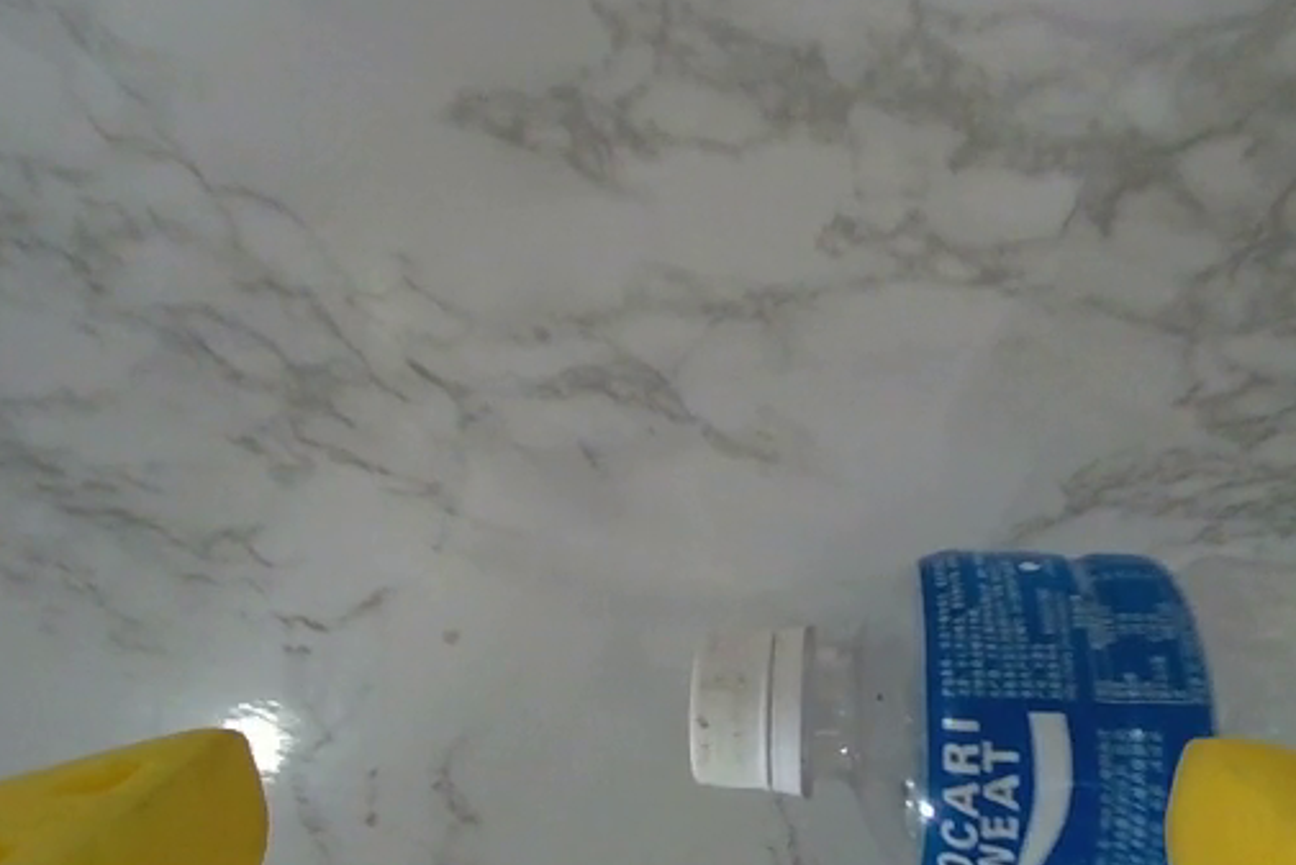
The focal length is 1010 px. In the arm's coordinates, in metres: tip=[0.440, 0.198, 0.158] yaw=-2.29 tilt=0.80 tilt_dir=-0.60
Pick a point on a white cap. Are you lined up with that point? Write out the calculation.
White cap: pixel (748, 673)
Spot straight below the gripper: (782, 788)
Gap right in the picture ~ -0.006 m
Gap up in the picture ~ 0.021 m
Picture right, in the arm's axes = (cos(yaw), sin(yaw)) = (cos(-2.29), sin(-2.29)) = (-0.659, -0.752)
Picture up, in the arm's axes = (-sin(yaw), cos(yaw)) = (0.752, -0.659)
Move = gap right * picture right + gap up * picture up = -0.006 * (-0.659, -0.752) + 0.021 * (0.752, -0.659) = (0.020, -0.009) m
Goal = tip + move = (0.440, 0.198) + (0.020, -0.009) = (0.460, 0.189) m
Distance to move = sqrt(0.020**2 + (-0.009)**2) = 0.022 m
Lined up (within 0.02 m)? 0.022 >= 0.02, so no
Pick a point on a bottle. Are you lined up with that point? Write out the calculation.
Bottle: pixel (1009, 725)
Spot straight below the gripper: (782, 788)
Gap right in the picture ~ 0.038 m
Gap up in the picture ~ 0.010 m
Picture right, in the arm's axes = (cos(yaw), sin(yaw)) = (cos(-2.29), sin(-2.29)) = (-0.659, -0.752)
Picture up, in the arm's axes = (-sin(yaw), cos(yaw)) = (0.752, -0.659)
Move = gap right * picture right + gap up * picture up = 0.038 * (-0.659, -0.752) + 0.010 * (0.752, -0.659) = (-0.018, -0.035) m
Goal = tip + move = (0.440, 0.198) + (-0.018, -0.035) = (0.422, 0.163) m
Distance to move = sqrt((-0.018)**2 + (-0.035)**2) = 0.039 m
Lined up (within 0.02 m)? 0.039 >= 0.02, so no
